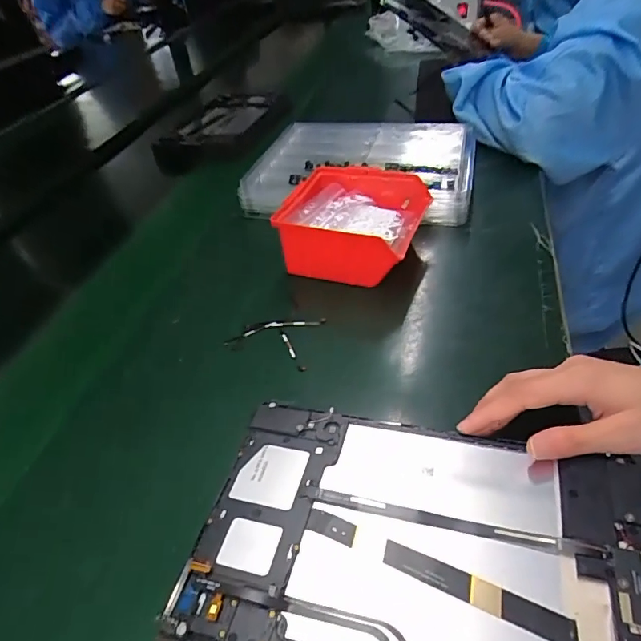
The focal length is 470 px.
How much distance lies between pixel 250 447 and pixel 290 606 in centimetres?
10.6

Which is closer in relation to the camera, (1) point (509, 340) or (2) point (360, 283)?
(1) point (509, 340)

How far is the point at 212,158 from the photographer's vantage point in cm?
78.5

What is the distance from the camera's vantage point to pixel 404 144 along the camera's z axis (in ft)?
2.14

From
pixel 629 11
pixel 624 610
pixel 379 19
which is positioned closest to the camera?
pixel 624 610

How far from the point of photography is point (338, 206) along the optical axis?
0.50 meters

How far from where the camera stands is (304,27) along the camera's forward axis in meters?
1.52

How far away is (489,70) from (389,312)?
41.6cm

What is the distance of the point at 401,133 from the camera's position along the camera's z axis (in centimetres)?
67.6

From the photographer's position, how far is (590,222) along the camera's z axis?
2.442 ft

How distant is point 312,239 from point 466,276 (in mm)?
159

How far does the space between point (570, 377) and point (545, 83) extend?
1.479 feet

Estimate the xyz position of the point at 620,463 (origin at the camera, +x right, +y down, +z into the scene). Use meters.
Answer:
(0.178, 0.085, 0.272)

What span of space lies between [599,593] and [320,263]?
0.34m

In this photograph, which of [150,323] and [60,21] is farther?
[60,21]

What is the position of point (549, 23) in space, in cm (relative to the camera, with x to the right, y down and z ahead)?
(67.7, -87.6, 141.9)

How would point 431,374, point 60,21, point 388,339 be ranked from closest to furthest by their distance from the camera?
1. point 431,374
2. point 388,339
3. point 60,21

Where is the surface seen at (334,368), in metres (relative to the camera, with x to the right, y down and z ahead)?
(0.012, 0.041, 0.405)

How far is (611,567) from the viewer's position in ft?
0.76

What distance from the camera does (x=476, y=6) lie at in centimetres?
115.5

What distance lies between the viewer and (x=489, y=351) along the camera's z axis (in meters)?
0.40

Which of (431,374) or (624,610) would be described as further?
(431,374)

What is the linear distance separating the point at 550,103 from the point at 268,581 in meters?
0.61
